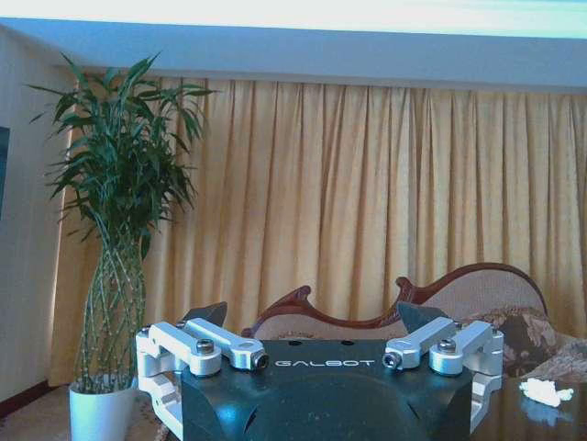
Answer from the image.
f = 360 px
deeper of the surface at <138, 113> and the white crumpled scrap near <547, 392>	the surface at <138, 113>
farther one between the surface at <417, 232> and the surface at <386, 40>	the surface at <417, 232>
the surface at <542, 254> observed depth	8.6 feet
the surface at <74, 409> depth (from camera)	5.8 feet
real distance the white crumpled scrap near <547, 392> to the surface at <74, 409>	6.6 feet
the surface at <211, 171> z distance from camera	8.8 feet
